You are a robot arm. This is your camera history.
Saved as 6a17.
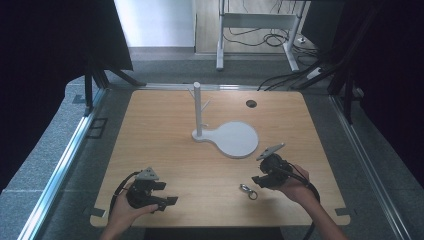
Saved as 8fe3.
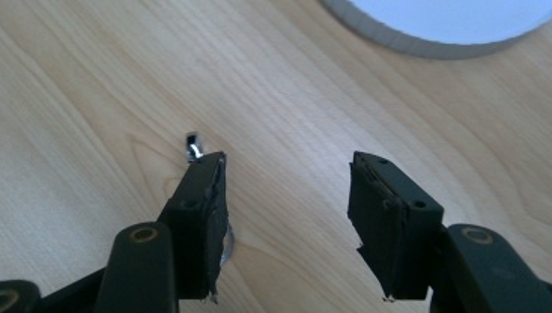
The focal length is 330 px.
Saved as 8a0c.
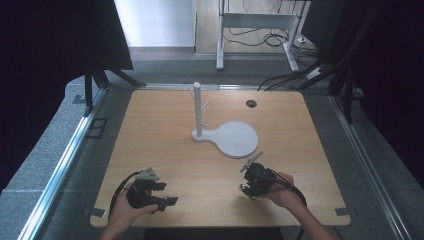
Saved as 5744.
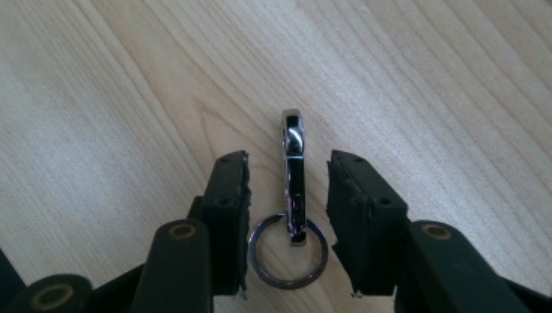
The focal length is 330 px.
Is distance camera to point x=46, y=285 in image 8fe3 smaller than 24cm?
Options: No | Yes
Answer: Yes
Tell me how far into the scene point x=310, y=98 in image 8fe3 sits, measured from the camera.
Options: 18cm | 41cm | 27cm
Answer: 18cm
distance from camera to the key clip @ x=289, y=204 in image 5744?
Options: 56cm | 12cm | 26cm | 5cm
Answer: 12cm
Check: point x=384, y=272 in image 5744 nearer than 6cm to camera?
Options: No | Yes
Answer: No
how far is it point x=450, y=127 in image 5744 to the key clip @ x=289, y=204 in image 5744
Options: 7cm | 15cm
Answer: 7cm
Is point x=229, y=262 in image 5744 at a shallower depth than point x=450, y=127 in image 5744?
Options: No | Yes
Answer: Yes
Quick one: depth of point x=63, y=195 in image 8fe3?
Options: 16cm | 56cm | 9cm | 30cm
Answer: 16cm
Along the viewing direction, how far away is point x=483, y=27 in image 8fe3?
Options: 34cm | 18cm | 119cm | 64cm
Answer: 18cm
